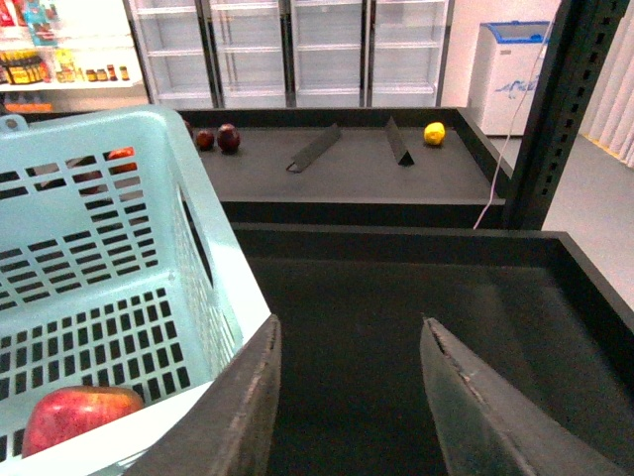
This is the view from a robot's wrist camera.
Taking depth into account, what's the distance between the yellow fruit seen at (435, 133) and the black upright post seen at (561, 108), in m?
around 0.669 m
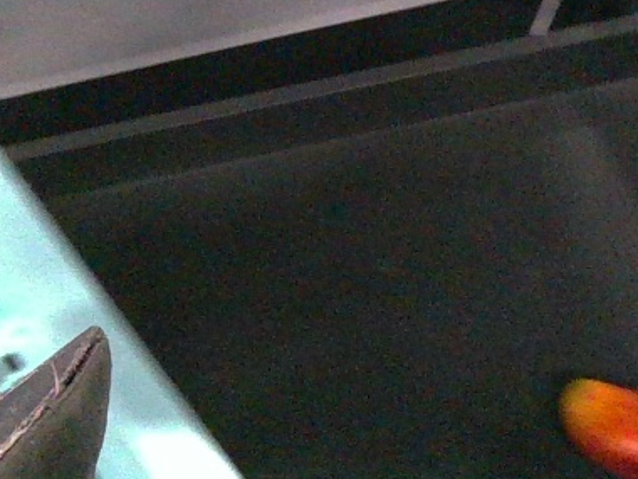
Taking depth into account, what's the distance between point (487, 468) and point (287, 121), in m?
around 0.408 m
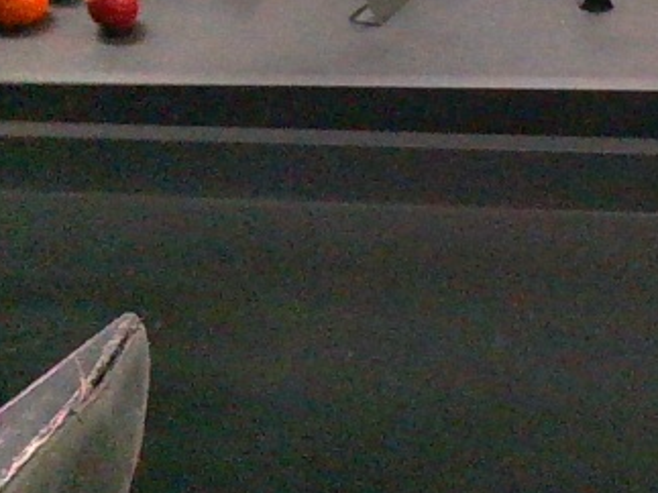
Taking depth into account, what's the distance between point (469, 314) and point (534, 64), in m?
around 0.464 m
